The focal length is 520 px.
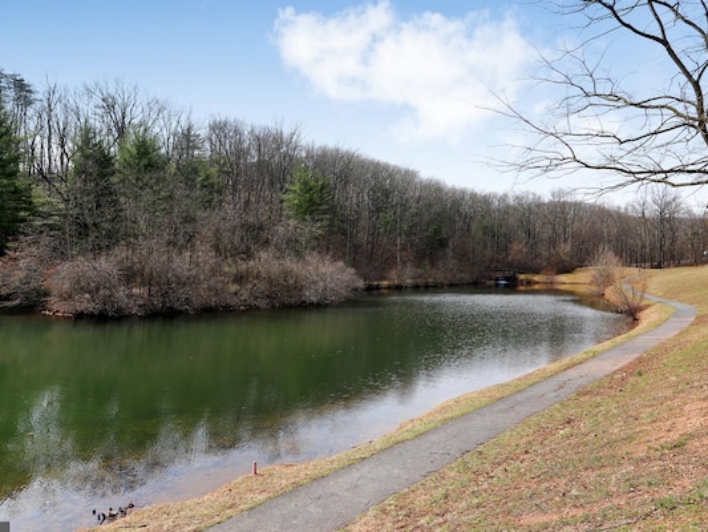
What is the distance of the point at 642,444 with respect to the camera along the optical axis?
7170 millimetres

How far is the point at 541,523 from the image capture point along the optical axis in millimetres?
5374

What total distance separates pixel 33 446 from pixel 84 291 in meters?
22.7

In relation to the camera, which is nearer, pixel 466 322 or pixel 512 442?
pixel 512 442

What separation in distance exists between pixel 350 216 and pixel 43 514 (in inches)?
2567

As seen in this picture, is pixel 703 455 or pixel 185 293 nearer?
pixel 703 455

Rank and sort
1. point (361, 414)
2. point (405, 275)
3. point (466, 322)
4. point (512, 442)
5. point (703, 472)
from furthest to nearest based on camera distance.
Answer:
point (405, 275) → point (466, 322) → point (361, 414) → point (512, 442) → point (703, 472)

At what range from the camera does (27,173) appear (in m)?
50.2

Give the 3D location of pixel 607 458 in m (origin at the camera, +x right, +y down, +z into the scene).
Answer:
(3.41, 2.59, 7.08)

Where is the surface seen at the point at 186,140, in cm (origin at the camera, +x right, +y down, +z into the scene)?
(-1859, -1393, 5740)

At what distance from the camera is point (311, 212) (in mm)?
58712

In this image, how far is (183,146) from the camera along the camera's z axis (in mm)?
57363

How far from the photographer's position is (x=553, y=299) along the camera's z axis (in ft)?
169

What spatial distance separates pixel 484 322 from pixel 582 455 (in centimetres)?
2716

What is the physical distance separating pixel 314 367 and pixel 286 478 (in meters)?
11.3

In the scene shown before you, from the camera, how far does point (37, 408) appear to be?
1455 centimetres

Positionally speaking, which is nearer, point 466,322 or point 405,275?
point 466,322

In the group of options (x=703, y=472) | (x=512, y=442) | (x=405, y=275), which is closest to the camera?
(x=703, y=472)

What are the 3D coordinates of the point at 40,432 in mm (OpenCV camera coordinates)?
(-7705, 4094, 12605)

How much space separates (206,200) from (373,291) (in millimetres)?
21156

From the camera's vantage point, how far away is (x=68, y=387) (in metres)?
16.9

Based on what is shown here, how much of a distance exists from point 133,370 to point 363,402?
9.36 meters

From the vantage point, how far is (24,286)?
3343 centimetres
